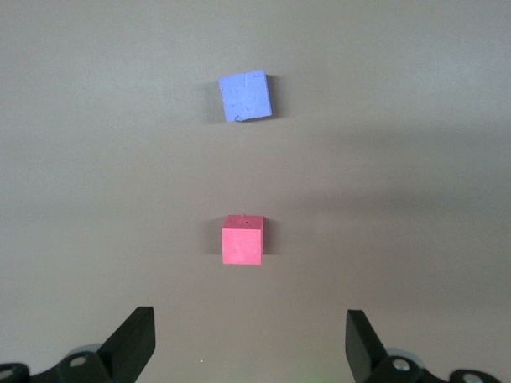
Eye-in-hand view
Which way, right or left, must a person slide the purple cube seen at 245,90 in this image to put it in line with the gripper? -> right
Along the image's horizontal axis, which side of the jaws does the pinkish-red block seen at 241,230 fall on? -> left
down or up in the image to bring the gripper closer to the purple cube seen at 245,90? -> up
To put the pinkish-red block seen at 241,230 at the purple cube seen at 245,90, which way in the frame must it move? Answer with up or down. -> up
